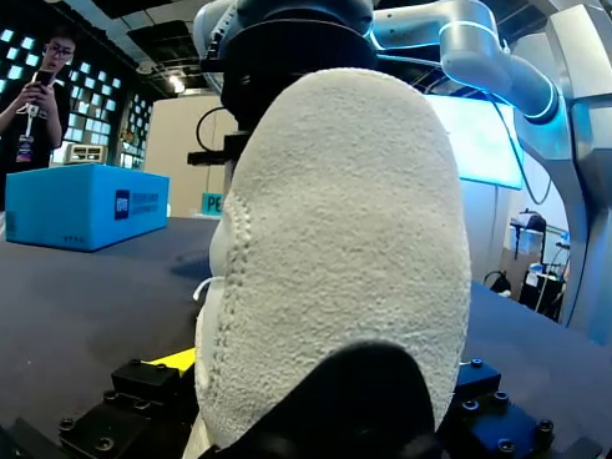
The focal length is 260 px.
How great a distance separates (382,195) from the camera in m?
0.064

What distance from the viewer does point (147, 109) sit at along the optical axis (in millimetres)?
5139

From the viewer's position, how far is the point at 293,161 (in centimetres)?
6.7

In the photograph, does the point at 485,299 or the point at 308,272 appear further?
the point at 485,299

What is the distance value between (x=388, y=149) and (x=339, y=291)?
0.039 meters

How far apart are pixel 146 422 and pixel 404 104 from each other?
0.410 feet

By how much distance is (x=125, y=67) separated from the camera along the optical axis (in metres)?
4.353

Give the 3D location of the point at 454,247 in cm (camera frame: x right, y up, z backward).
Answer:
(4.1, -0.4, -6.4)

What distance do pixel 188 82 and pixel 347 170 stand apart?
22.435ft

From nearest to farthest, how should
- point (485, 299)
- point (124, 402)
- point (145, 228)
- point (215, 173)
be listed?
point (124, 402) < point (485, 299) < point (145, 228) < point (215, 173)

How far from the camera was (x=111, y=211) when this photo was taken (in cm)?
37.5

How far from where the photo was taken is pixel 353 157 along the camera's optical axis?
0.066 m

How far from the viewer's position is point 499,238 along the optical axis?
2307 mm

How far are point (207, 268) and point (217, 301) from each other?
0.287 m

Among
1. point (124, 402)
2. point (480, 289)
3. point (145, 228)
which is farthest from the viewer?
point (145, 228)

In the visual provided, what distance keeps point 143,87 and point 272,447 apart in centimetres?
724.9

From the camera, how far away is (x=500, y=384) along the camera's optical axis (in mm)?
117

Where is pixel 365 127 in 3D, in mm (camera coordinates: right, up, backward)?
(16, 28, -67)

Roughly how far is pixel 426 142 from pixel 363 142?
0.020 m

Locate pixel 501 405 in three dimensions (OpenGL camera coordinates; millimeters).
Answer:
(70, -61, -58)

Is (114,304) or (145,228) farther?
(145,228)

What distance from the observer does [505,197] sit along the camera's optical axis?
2.277 m

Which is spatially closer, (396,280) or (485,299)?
(396,280)
